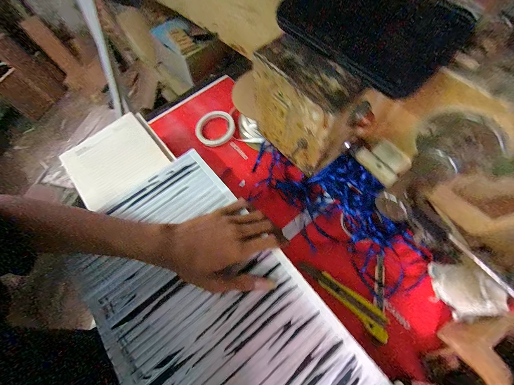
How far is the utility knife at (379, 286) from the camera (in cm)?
41.3
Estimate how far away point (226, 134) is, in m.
0.561
